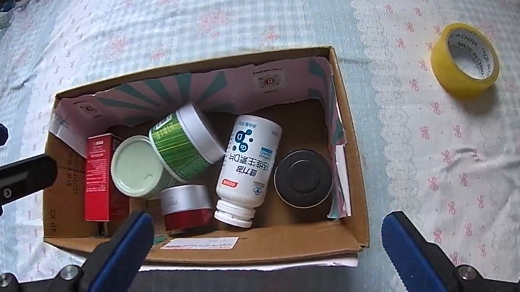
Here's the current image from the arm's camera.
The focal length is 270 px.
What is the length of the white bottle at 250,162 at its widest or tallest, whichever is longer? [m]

0.11 m

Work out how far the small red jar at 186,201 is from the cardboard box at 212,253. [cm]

7 cm

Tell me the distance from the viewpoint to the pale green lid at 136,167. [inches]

11 in

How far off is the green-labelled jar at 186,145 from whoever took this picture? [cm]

25 cm

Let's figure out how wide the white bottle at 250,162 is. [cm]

5 cm

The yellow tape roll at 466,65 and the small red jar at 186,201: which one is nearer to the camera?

The small red jar

